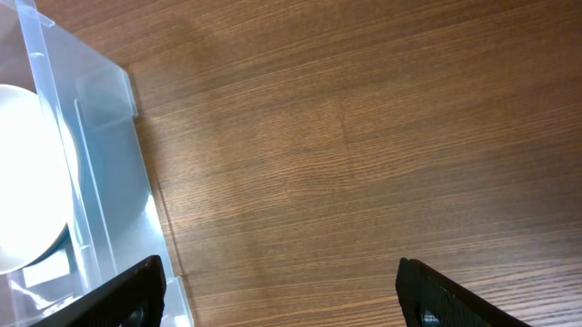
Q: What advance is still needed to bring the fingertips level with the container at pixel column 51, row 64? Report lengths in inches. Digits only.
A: 7.0
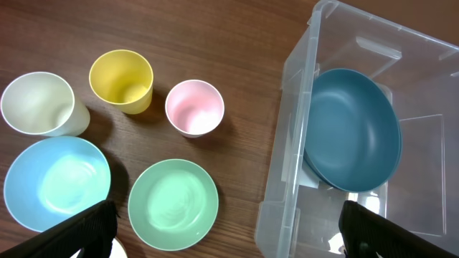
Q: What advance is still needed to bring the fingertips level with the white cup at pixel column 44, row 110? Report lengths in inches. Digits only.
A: 9.0
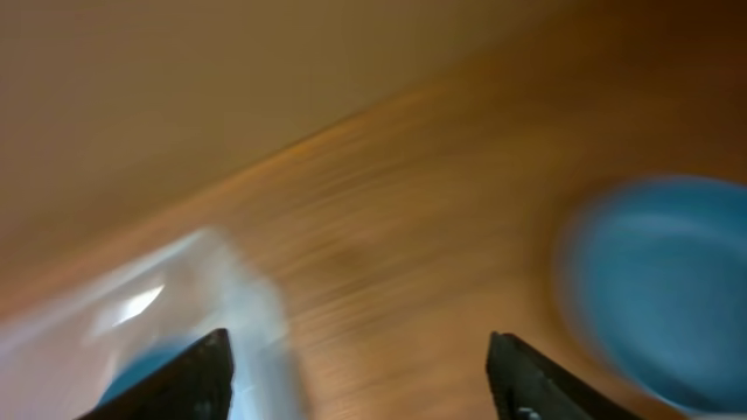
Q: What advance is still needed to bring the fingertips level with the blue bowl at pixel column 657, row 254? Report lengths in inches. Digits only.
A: 9.6
